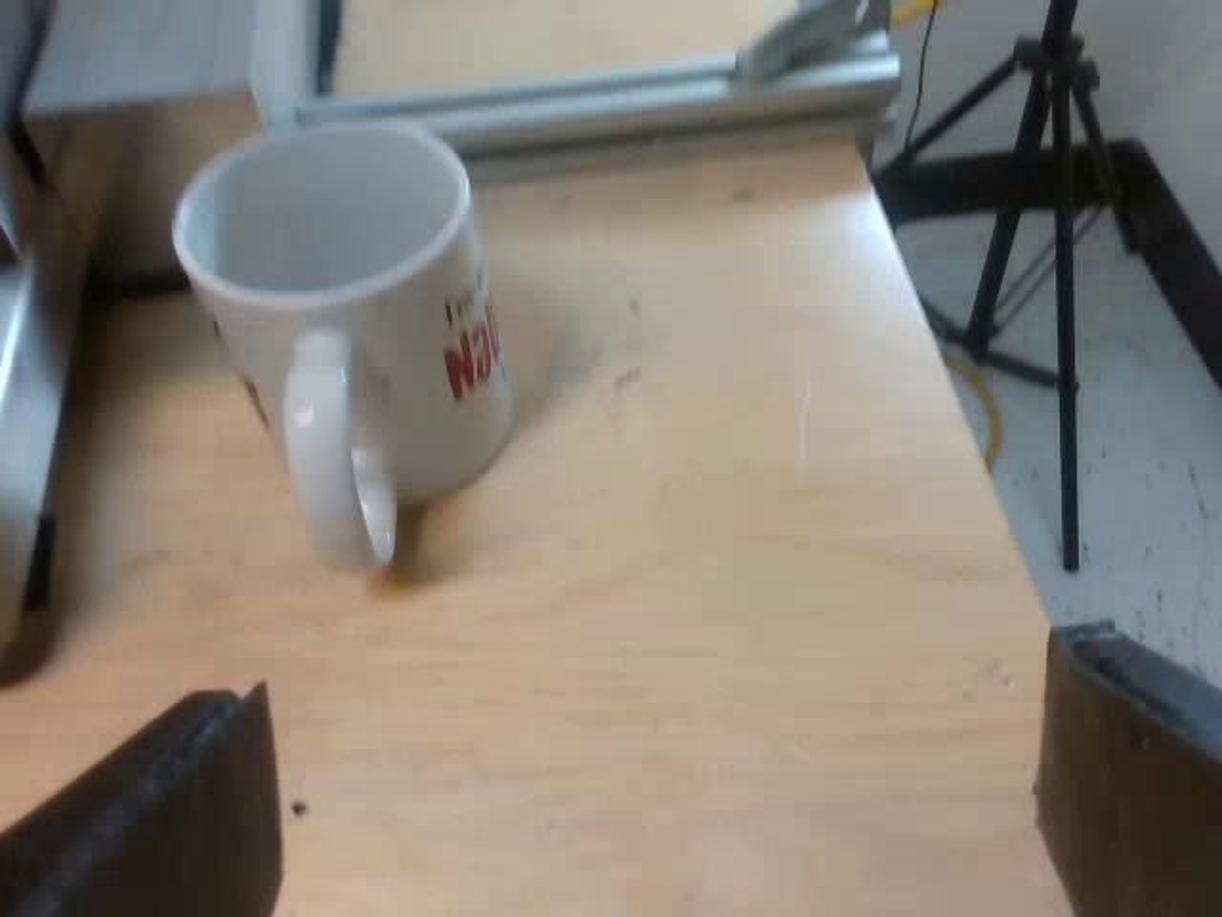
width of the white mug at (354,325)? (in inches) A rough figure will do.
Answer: 3 inches
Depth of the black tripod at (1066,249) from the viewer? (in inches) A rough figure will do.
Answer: 43 inches
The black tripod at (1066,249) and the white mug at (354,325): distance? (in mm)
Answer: 951 millimetres
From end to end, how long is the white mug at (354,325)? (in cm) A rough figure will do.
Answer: 12 centimetres
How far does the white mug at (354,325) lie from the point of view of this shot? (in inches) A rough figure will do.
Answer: 12 inches
